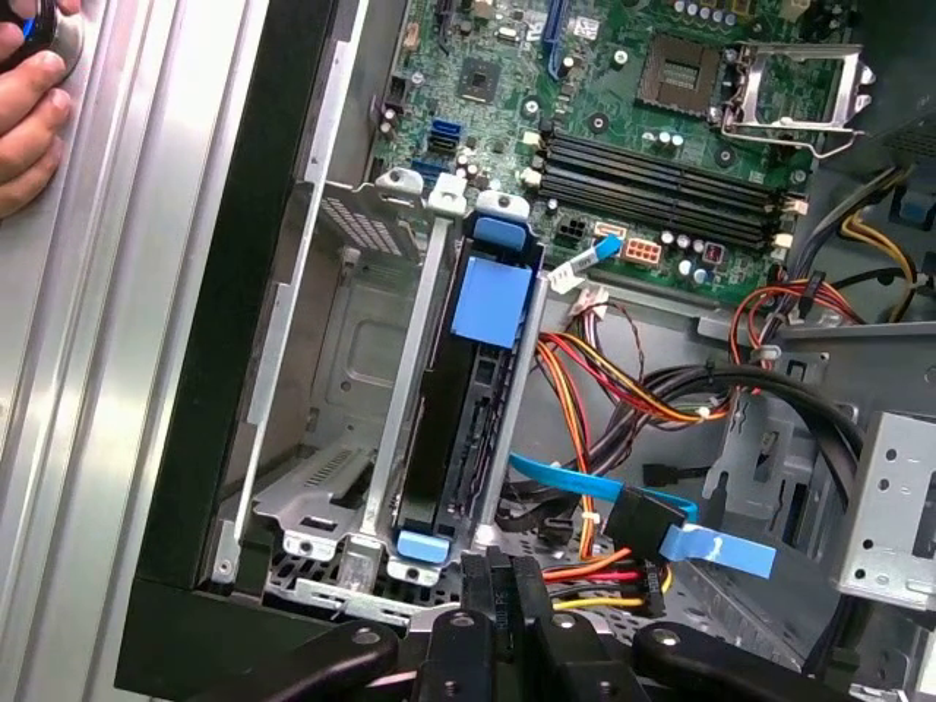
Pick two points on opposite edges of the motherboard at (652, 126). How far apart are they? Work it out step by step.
True span ≈ 24.0 cm
Endpoints: (393, 75), (811, 158)
Apparent span = √((811 − 393)² + (158 − 75)²) = 426 px
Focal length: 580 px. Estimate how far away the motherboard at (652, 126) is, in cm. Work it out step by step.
Depth = focal length × true span / apparent span = 580 × 24.0 / 426 = 32.7 cm
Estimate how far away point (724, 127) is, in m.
0.321
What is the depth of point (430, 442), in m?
0.192
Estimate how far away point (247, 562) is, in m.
0.177
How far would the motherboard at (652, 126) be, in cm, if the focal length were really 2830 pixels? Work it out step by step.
Depth = focal length × true span / apparent span = 2830 × 24.0 / 426 = 159.4 cm
